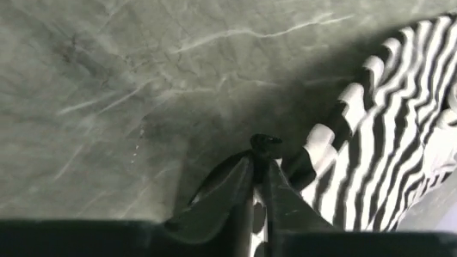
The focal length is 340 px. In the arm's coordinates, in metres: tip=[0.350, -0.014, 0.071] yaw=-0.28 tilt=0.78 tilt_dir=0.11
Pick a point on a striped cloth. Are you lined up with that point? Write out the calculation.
Striped cloth: pixel (386, 144)
Spot straight below the gripper: (192, 111)
Gap right in the image ≈ 0.213 m
Gap up in the image ≈ -0.127 m
Image right, in the arm's axes = (cos(yaw), sin(yaw)) = (cos(-0.28), sin(-0.28)) = (0.961, -0.276)
Image up, in the arm's axes = (-sin(yaw), cos(yaw)) = (0.276, 0.961)
Move = gap right × image right + gap up × image up = 0.213 × (0.961, -0.276) + (-0.127) × (0.276, 0.961) = (0.170, -0.181) m
New position = tip + move = (0.350, -0.014) + (0.170, -0.181) = (0.520, -0.195) m
Length of the move = √(0.170² + (-0.181)²) = 0.248 m
Lined up (within 0.02 m)? 0.248 ≥ 0.02, so no
